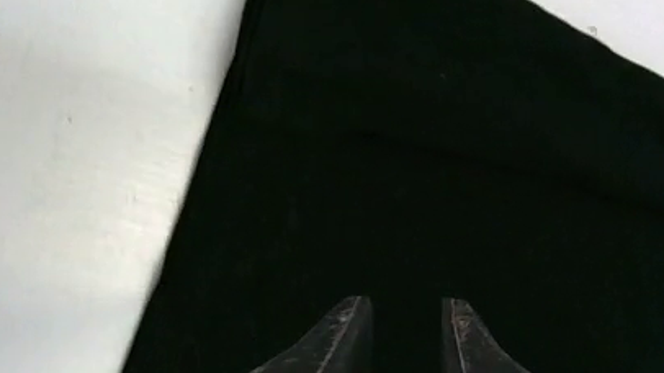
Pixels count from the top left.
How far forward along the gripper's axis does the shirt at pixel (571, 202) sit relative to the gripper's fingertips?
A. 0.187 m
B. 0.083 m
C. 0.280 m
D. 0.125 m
A
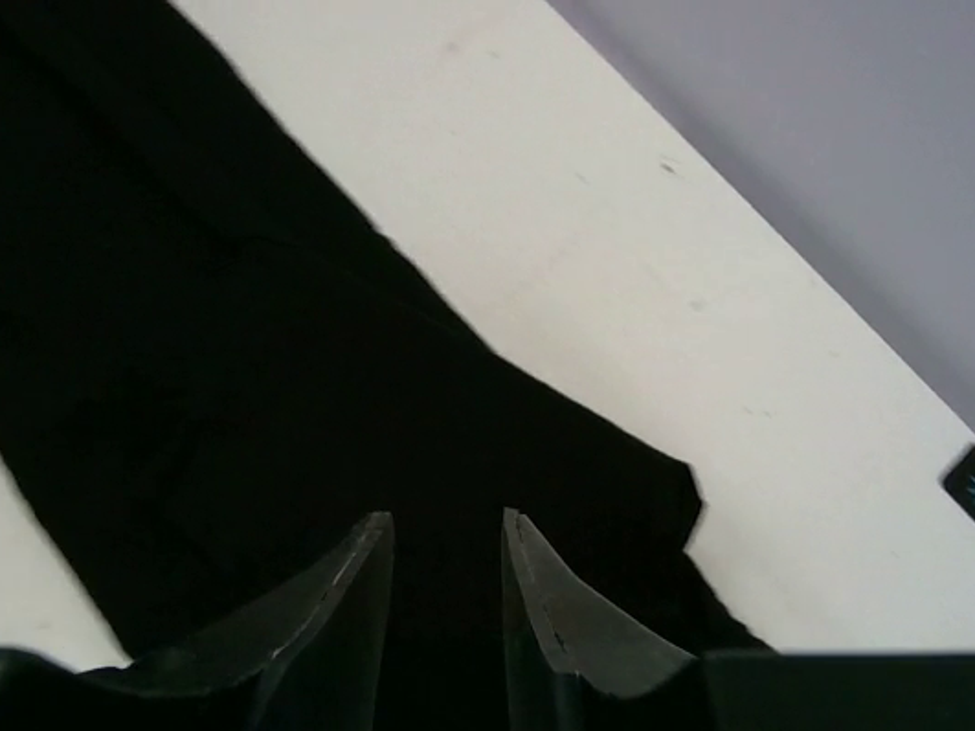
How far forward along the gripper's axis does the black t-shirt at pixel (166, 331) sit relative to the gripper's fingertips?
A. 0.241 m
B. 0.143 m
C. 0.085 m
B
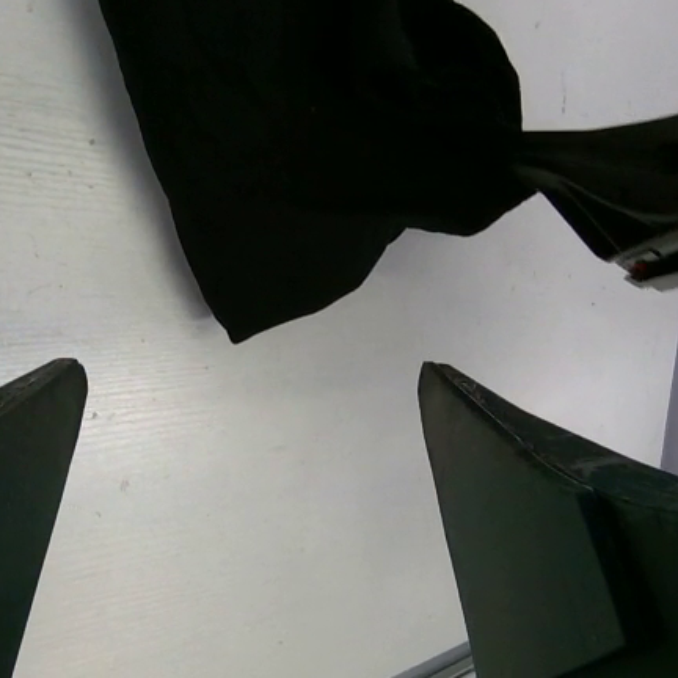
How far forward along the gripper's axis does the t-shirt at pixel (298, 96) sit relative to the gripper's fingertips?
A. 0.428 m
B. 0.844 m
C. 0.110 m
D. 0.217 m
D
